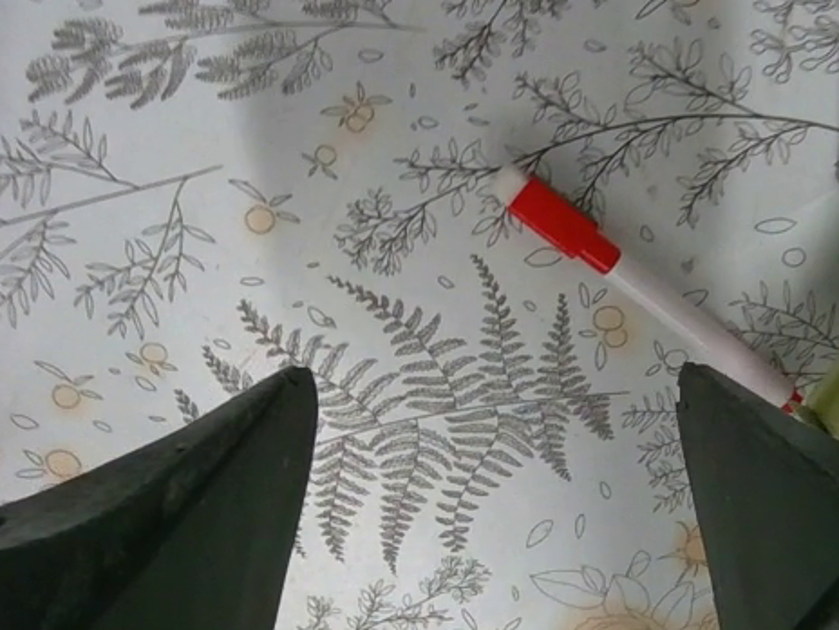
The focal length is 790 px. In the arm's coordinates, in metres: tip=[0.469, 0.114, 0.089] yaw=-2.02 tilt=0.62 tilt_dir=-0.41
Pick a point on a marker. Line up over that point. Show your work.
Marker: at (527, 196)
Going straight down, the gripper lands at: (507, 277)
Gap right in the picture ≈ 0.006 m
Gap up in the picture ≈ 0.026 m
Picture right, in the arm's axes = (cos(yaw), sin(yaw)) = (cos(-2.02), sin(-2.02)) = (-0.434, -0.901)
Picture up, in the arm's axes = (-sin(yaw), cos(yaw)) = (0.901, -0.434)
Move = gap right · picture right + gap up · picture up = 0.006 · (-0.434, -0.901) + 0.026 · (0.901, -0.434) = (0.021, -0.017) m
Goal = tip + move = (0.469, 0.114) + (0.021, -0.017) = (0.490, 0.097) m
Length of the move = √(0.021² + (-0.017)²) = 0.027 m
Lined up before the move (within 0.02 m)? 0.027 ≥ 0.02, so no
